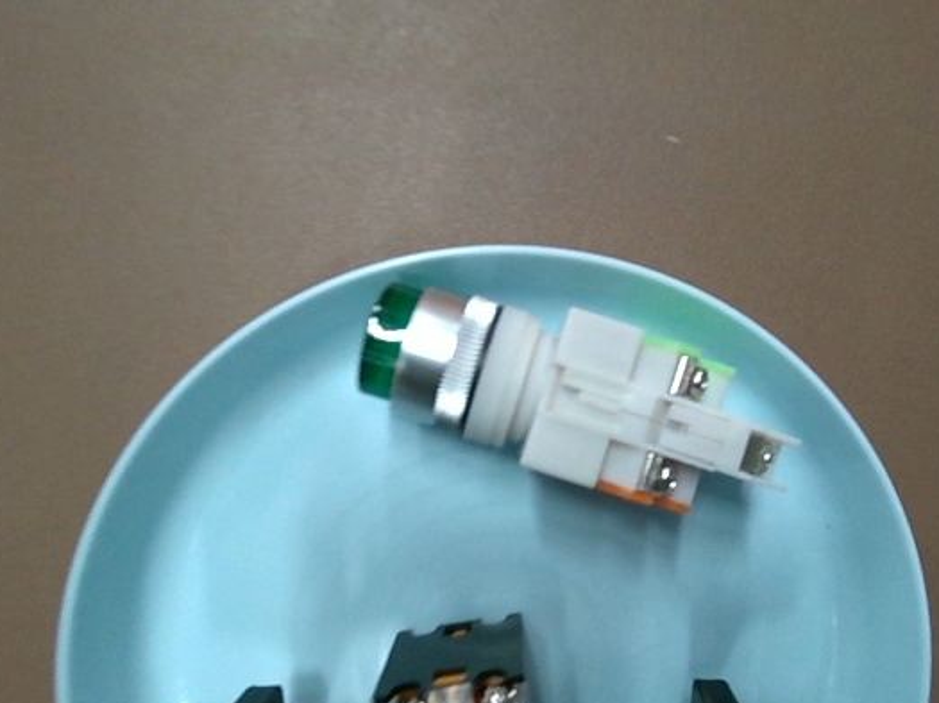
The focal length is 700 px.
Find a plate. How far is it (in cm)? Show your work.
Position in the image: (278, 526)
Opposite edges: (77, 552), (914, 552)
Size in the image = 914 - 77 = 837 px
True size: about 17.6 cm
Distance from the camera = focal length * true size / size in the image = 700 * 17.6 / 837 = 14.7 cm
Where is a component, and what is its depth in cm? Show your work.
Position in the image: (612, 410)
Opposite edges: (367, 325), (776, 462)
Size in the image = sqrt((776 - 367)^2 + (462 - 325)^2) = 431 px
True size: about 8.2 cm
Distance from the camera = focal length * true size / size in the image = 700 * 8.2 / 431 = 13.3 cm
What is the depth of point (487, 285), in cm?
14.3
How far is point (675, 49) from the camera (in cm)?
15.7
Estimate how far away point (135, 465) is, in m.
0.141
